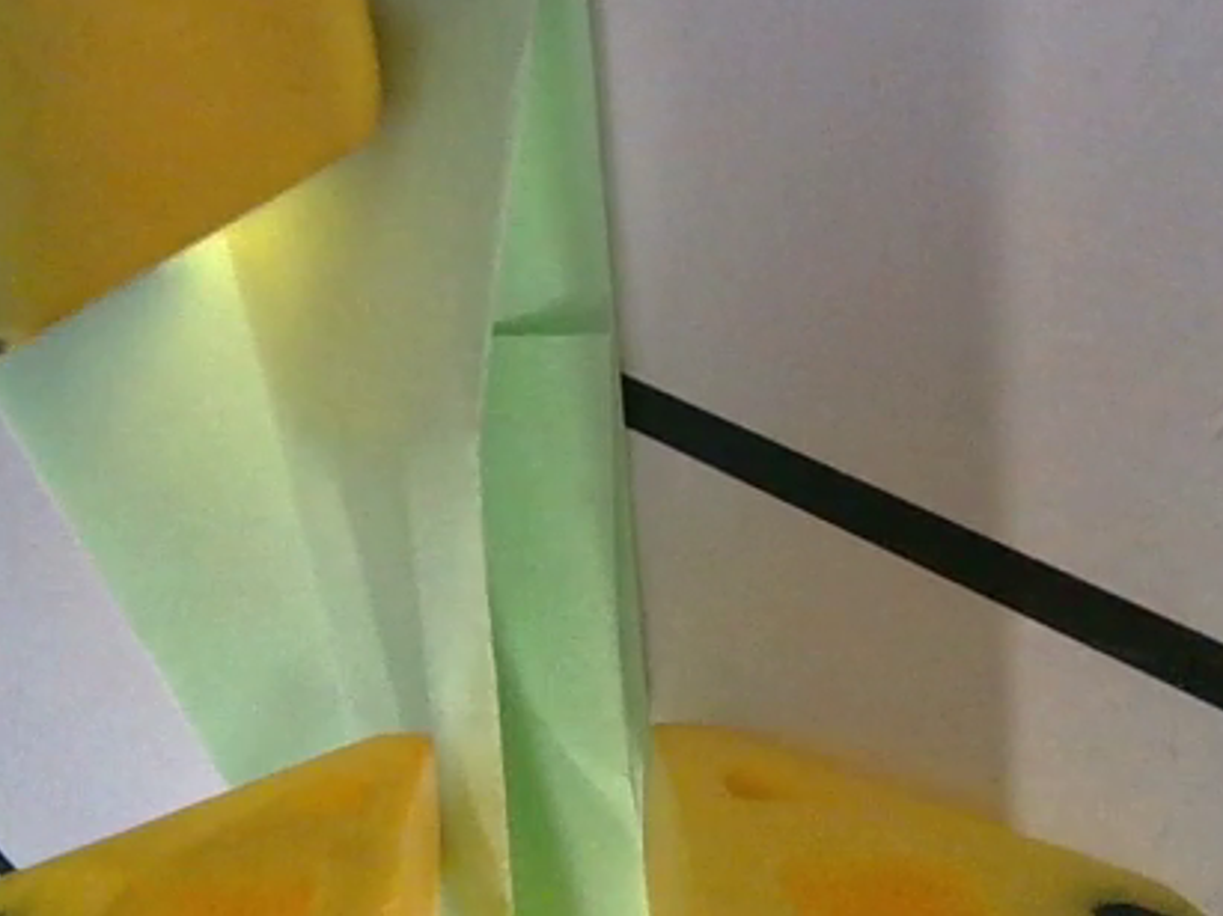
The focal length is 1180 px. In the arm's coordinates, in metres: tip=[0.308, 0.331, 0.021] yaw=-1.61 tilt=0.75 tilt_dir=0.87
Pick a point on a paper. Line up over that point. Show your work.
Paper: at (263, 432)
Going straight down, the gripper lands at: (594, 758)
Gap right in the picture ≈ -0.039 m
Gap up in the picture ≈ 0.026 m
Picture right, in the arm's axes = (cos(yaw), sin(yaw)) = (cos(-1.61), sin(-1.61)) = (-0.039, -0.999)
Picture up, in the arm's axes = (-sin(yaw), cos(yaw)) = (0.999, -0.039)
Move = gap right × picture right + gap up × picture up = -0.039 × (-0.039, -0.999) + 0.026 × (0.999, -0.039) = (0.027, 0.038) m
Goal = tip + move = (0.308, 0.331) + (0.027, 0.038) = (0.335, 0.369) m
Length of the move = √(0.027² + 0.038²) = 0.047 m
Lined up already (within 0.02 m)? 0.047 ≥ 0.02, so no
